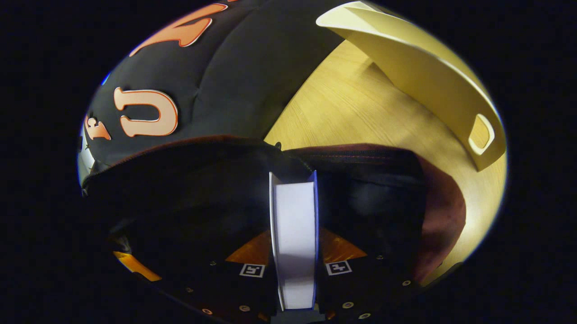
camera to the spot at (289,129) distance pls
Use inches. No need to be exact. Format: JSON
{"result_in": 18}
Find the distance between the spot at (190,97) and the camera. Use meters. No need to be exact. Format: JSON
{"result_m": 0.31}
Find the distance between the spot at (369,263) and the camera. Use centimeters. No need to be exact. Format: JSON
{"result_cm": 6}
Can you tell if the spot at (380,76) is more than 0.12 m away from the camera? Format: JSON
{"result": true}
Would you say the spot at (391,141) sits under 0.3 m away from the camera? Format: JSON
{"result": true}
